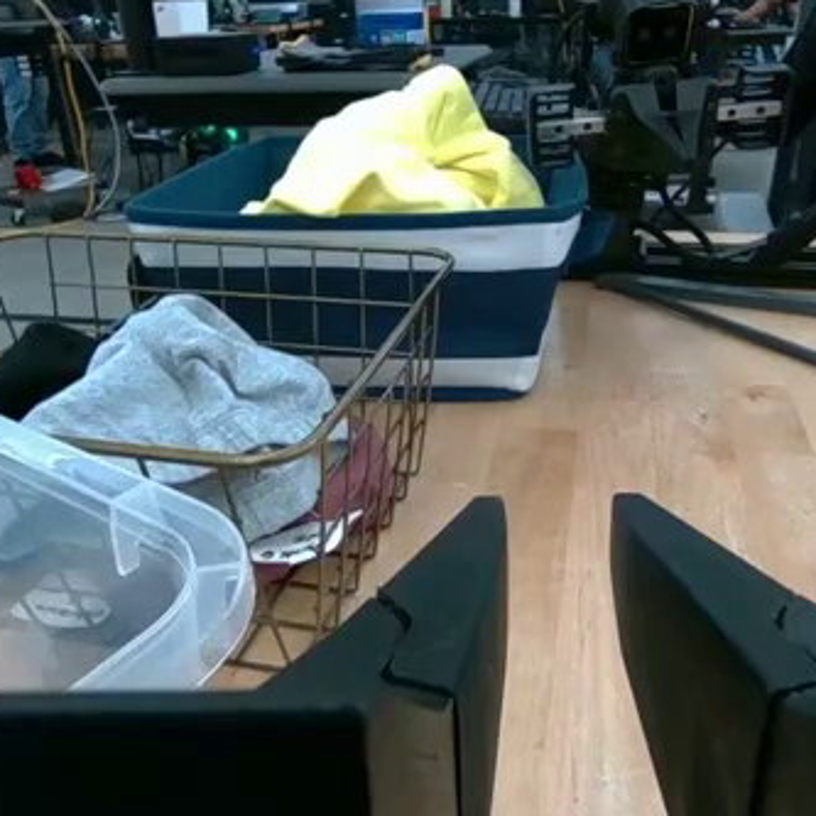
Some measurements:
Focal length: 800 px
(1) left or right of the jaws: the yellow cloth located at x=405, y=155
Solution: left
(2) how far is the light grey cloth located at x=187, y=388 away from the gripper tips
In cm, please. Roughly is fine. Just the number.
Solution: 28
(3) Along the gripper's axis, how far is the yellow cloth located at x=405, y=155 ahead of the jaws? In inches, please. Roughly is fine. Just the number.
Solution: 17
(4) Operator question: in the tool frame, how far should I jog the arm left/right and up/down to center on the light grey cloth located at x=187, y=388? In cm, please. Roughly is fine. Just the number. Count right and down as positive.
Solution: -14, 7
